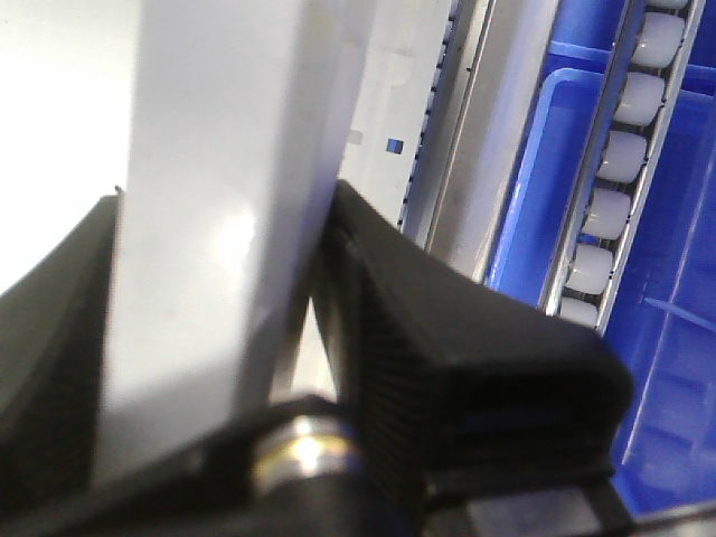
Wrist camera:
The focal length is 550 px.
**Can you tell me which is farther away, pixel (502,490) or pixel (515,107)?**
pixel (515,107)

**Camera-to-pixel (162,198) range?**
roughly 8.3 centimeters

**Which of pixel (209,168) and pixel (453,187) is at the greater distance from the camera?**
pixel (453,187)

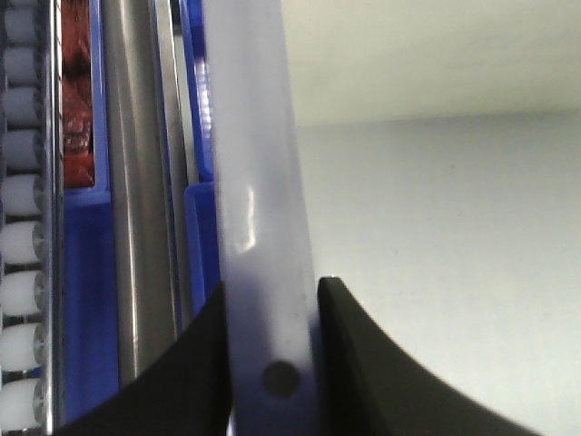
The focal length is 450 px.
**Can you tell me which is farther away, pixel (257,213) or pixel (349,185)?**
pixel (349,185)

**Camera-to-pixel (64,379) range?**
roughly 30.3 centimeters

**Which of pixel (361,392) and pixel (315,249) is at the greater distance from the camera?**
pixel (315,249)

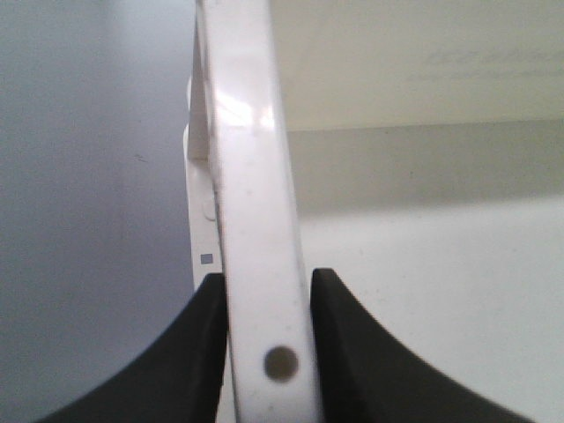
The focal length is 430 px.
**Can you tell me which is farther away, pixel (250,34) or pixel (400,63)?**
pixel (400,63)

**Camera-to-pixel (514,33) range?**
roughly 22.6 centimeters

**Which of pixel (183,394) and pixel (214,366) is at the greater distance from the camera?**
pixel (214,366)

